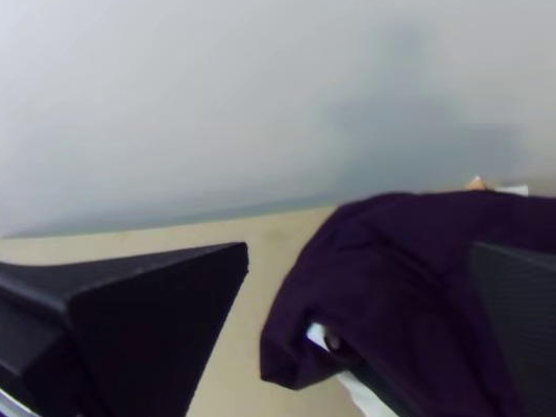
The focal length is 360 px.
[request] What depth would a depth sensor at the camera report for point (464, 41) in inches? No need to be exact.
[reply] Looks like 14 in.
[request] When you look at this picture and think about how far things are from the camera, which would you say is nearer, point (102, 397) or point (223, 293)?
[reply] Point (102, 397), by the look of it.
[request] Camera-to-point (86, 58) range in inches? No need to be exact.
[reply] 16 in, roughly.
[request] Distance of point (464, 41) relative to point (354, 49) in inches? No need to be exact.
[reply] 6 in
[request] From the camera's point of view, which is nearer: point (191, 116) or point (354, 49)?
[reply] Closer: point (354, 49)
[request] If I'm looking through this camera, how far away is point (122, 172) in inches? No need to be exact.
[reply] 22 in, roughly.
[request] I need the actual distance from point (102, 397) to point (191, 116), not the on-screen one. Give it in inches. No need to be exact.
[reply] ~18 in
